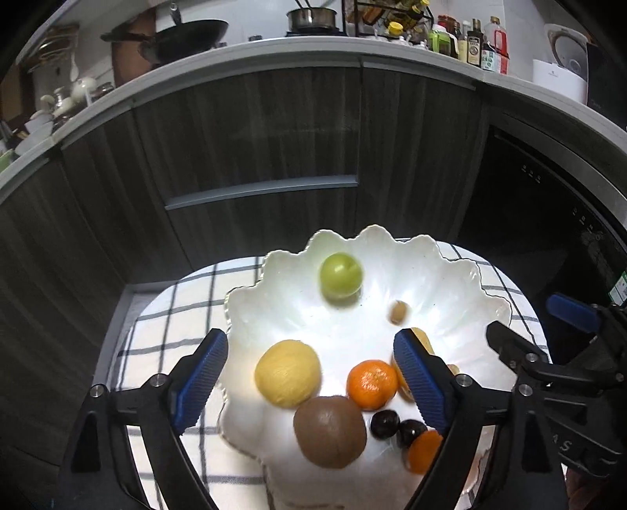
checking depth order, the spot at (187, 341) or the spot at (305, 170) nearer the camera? The spot at (187, 341).
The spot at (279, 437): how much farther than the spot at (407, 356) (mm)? 67 mm.
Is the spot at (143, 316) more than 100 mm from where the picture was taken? Yes.
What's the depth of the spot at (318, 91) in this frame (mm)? 469 mm.
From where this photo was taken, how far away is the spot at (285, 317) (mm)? 253 mm.
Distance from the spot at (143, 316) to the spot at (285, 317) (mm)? 215 mm.
